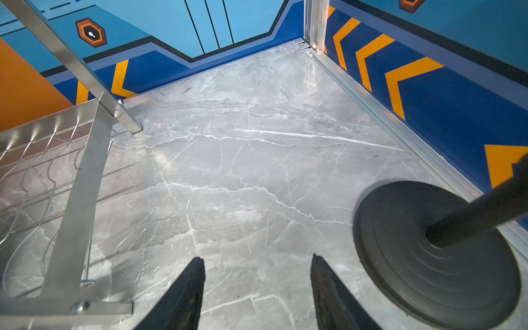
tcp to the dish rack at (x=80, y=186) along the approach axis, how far I'd say 10.8 cm.
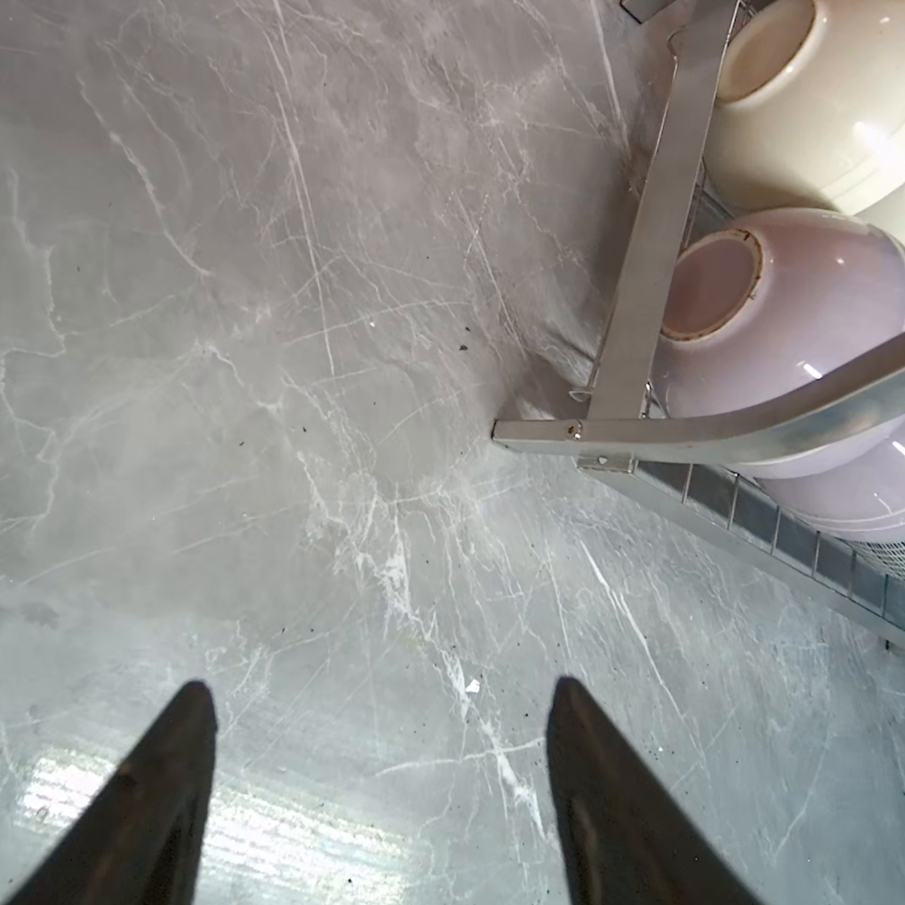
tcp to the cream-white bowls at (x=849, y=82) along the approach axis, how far I'd say 21.6 cm.
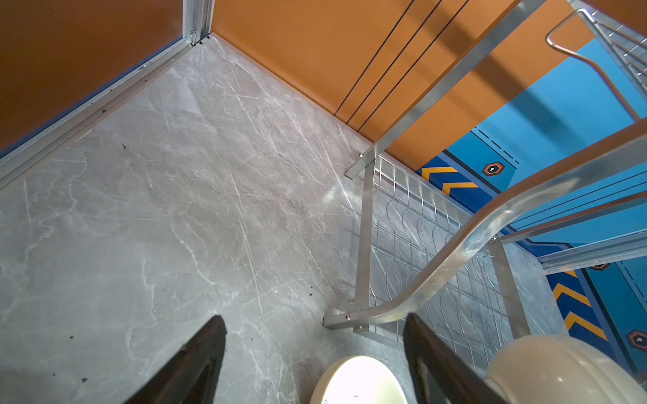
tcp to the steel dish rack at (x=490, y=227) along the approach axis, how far I'd say 7.9 cm.
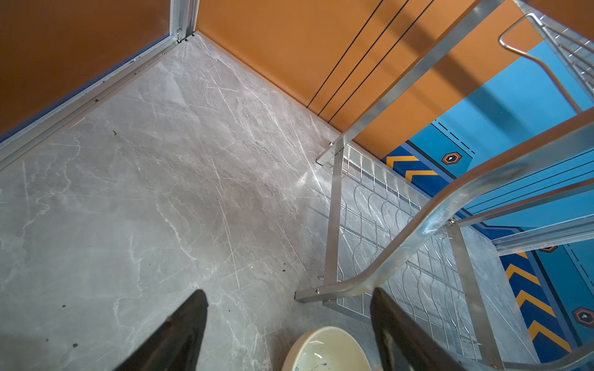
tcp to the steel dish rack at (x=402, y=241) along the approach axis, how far I'd say 8.0 cm.
